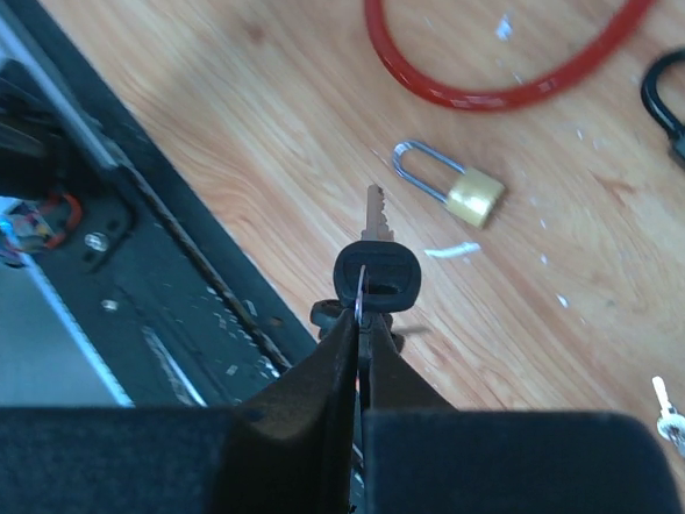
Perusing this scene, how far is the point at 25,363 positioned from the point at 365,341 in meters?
0.444

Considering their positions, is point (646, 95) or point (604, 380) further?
point (604, 380)

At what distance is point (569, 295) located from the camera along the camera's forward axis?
280mm

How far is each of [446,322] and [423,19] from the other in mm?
192

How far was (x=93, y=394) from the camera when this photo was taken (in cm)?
42.3

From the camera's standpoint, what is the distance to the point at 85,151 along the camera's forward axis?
42.1 cm

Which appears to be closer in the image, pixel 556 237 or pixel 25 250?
pixel 556 237

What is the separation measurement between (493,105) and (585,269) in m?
0.110

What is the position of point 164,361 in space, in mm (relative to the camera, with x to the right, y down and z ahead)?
(-135, 80, 393)

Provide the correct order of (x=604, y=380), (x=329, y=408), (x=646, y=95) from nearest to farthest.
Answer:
(x=329, y=408), (x=646, y=95), (x=604, y=380)

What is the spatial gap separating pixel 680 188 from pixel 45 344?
487mm

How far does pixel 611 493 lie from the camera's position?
0.097ft

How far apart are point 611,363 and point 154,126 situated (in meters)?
0.362

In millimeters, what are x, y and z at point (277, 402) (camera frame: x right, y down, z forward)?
(-10, 24, 82)

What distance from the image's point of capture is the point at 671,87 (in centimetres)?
25.8

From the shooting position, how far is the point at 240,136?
368mm

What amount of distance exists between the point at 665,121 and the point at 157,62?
35.5cm

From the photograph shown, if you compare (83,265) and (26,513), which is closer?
(26,513)

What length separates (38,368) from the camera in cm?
44.7

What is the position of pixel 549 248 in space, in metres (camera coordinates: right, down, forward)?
(0.122, -0.005, 0.284)

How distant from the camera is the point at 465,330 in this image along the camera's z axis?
30.4 cm

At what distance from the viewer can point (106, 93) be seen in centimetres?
42.8

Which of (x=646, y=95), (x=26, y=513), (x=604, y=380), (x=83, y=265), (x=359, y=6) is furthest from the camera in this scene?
(x=83, y=265)
